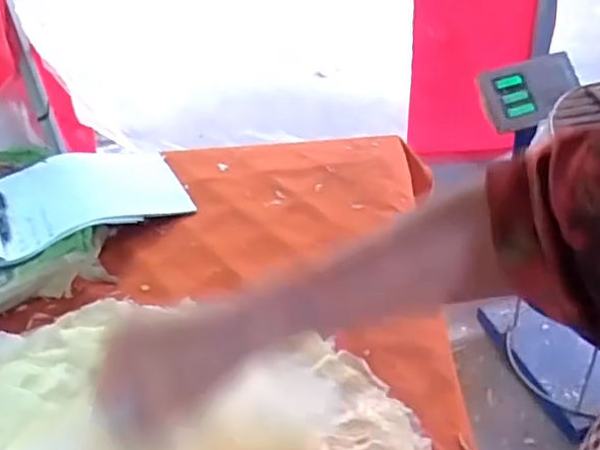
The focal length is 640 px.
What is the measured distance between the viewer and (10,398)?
67.6cm

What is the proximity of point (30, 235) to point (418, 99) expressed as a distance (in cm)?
136.8

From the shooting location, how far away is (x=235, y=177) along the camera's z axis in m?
1.046

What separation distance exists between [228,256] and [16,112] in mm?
1370

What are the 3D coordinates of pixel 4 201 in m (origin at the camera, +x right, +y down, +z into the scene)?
(-0.454, -0.036, 0.974)

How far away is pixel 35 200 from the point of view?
95.3 centimetres

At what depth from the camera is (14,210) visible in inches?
37.35

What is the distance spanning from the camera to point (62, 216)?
91.6 centimetres

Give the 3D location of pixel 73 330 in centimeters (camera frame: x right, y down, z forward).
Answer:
(-26.6, 12.3, 74.9)

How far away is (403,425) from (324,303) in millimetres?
262

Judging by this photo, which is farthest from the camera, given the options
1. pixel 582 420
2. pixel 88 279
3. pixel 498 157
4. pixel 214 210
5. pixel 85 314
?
pixel 498 157

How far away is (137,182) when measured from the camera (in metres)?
1.002

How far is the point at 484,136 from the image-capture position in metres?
2.074

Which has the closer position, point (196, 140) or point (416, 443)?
point (416, 443)

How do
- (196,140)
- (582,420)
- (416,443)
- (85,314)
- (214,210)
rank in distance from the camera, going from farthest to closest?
(196,140) → (582,420) → (214,210) → (85,314) → (416,443)

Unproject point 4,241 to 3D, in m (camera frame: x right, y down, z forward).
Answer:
(-0.421, 0.023, 0.905)

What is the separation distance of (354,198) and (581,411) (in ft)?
2.753

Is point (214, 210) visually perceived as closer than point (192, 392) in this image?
No

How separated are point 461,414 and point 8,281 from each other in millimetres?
579

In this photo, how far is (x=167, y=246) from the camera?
0.920 metres

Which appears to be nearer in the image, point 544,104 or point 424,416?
point 424,416

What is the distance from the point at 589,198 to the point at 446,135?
177.3 centimetres

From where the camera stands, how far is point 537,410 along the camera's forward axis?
1.499 meters
